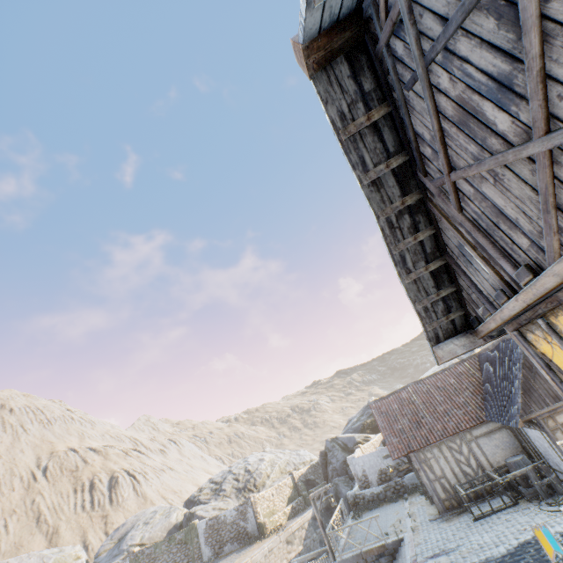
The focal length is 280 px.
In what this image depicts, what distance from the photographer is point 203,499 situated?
33.9 meters

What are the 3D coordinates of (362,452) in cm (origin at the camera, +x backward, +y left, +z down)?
(-2719, -786, 1652)

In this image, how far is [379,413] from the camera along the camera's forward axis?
18531mm

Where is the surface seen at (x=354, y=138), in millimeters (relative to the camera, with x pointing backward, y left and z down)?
(-3168, -817, -1609)

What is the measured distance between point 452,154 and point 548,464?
1707 cm

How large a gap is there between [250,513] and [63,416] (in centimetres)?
8090

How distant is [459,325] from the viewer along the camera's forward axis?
165 inches

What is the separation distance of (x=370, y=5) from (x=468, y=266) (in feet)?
9.30

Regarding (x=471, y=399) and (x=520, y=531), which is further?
(x=471, y=399)

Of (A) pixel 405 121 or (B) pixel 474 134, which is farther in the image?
(A) pixel 405 121

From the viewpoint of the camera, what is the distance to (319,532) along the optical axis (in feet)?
84.0

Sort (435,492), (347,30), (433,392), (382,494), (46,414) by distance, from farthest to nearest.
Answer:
(46,414) → (382,494) → (433,392) → (435,492) → (347,30)

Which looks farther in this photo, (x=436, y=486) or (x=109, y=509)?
(x=109, y=509)

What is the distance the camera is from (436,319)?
4.13 metres

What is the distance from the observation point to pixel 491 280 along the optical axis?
3057mm

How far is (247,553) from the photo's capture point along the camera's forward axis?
2244 cm

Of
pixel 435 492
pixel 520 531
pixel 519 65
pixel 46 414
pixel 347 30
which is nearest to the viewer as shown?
pixel 519 65

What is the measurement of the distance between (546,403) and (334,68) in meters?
15.0

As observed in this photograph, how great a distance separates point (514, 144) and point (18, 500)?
7579cm

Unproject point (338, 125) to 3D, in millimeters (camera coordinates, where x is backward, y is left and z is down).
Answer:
(-3109, -627, -1725)

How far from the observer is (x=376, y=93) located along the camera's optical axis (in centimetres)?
302

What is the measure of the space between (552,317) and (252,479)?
40.2m

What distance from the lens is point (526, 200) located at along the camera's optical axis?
205 centimetres
